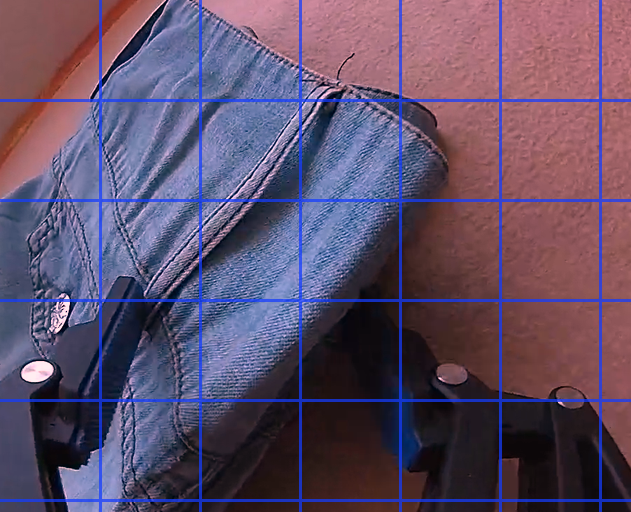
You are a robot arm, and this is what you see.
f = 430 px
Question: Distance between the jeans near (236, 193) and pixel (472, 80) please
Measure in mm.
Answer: That's roughly 96 mm.

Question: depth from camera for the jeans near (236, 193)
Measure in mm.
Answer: It's 114 mm away.

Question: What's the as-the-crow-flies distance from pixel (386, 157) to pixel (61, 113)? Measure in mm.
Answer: Best guess: 349 mm.

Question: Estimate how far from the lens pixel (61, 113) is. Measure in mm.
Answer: I'd estimate 325 mm.

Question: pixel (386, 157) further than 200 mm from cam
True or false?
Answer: False.

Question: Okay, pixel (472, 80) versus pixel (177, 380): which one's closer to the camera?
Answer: Pixel (177, 380) is closest.

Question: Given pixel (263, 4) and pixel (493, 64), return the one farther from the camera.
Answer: Looks like pixel (263, 4).

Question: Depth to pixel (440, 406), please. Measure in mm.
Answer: Roughly 79 mm.

